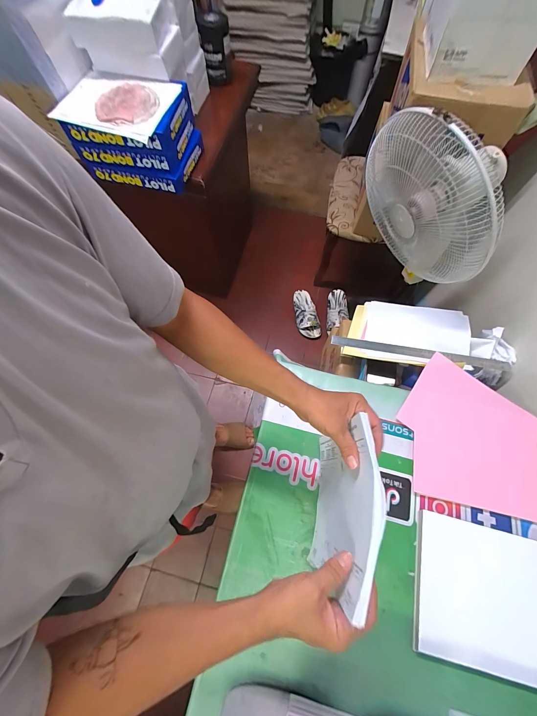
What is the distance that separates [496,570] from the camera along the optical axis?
52.1 centimetres

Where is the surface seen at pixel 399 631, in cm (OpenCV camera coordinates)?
(23.0, 48.0, 49.9)

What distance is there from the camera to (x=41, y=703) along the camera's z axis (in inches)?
8.93

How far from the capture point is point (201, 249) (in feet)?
3.993

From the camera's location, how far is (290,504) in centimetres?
57.4

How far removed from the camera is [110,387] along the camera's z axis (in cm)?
23.1

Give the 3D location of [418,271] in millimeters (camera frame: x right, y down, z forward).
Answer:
(483, -280, 914)

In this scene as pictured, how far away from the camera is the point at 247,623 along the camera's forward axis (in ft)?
0.985

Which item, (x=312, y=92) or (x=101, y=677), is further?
(x=312, y=92)

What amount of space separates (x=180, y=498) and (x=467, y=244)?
0.980 m

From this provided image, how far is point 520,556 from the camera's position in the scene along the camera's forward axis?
0.529 m

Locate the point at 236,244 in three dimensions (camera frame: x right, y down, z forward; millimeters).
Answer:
(-132, -476, 1188)

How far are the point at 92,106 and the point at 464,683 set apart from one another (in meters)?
1.429

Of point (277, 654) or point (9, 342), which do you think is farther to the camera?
point (277, 654)

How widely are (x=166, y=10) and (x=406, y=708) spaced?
1.549 m

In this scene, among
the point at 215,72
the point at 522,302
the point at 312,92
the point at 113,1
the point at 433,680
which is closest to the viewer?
the point at 433,680

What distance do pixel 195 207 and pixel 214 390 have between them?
2.686 feet

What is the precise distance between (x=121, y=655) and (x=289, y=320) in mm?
1400

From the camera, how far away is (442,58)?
702 mm

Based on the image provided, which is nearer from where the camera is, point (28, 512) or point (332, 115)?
point (28, 512)

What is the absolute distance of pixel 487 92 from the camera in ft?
2.377

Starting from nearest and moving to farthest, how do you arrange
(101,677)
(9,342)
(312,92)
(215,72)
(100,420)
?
(9,342) → (100,420) → (101,677) → (215,72) → (312,92)

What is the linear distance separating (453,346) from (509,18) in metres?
0.738
